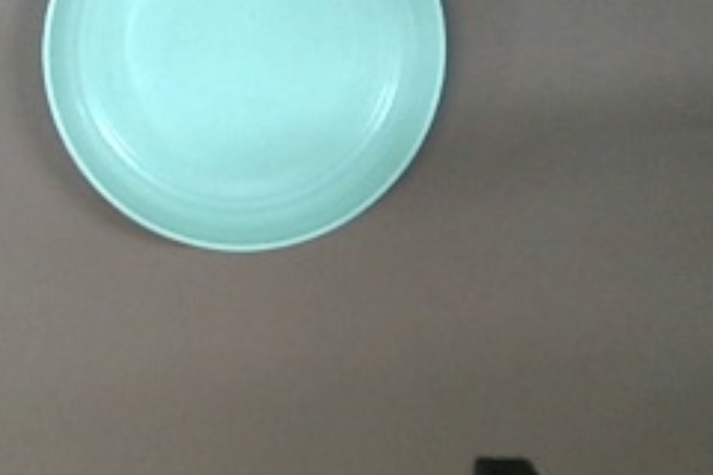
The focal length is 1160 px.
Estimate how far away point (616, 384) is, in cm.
57.3
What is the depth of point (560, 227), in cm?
56.1
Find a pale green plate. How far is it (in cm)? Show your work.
Location: (245, 37)
Edge pixels: (46, 50), (444, 50)
Size in the image = 444 - 46 = 398 px
True size ≈ 18.3 cm
Distance = focal length * true size / size in the image = 1160 * 18.3 / 398 = 53.3 cm
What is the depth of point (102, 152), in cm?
54.5
